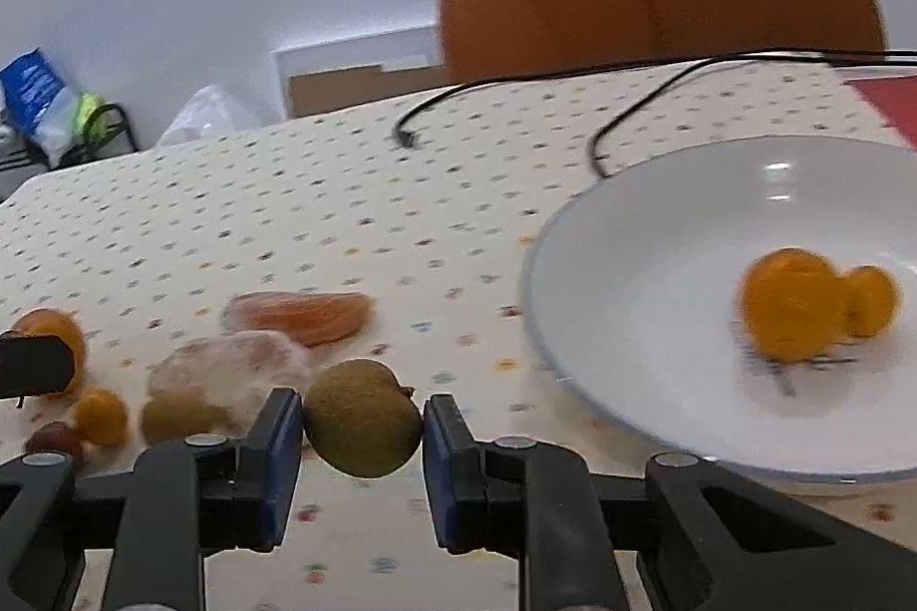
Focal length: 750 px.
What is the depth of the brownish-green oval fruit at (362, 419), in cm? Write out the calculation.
Real size ≈ 2.3 cm
Edges: (354, 359), (371, 479)
Size in pixels = √((371 − 354)² + (479 − 359)²) = 121 px
Distance = focal length × real size ÷ size in pixels = 750 × 2.3 ÷ 121 = 14.3 cm
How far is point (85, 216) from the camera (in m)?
0.535
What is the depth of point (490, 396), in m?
0.264
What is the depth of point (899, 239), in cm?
25.4
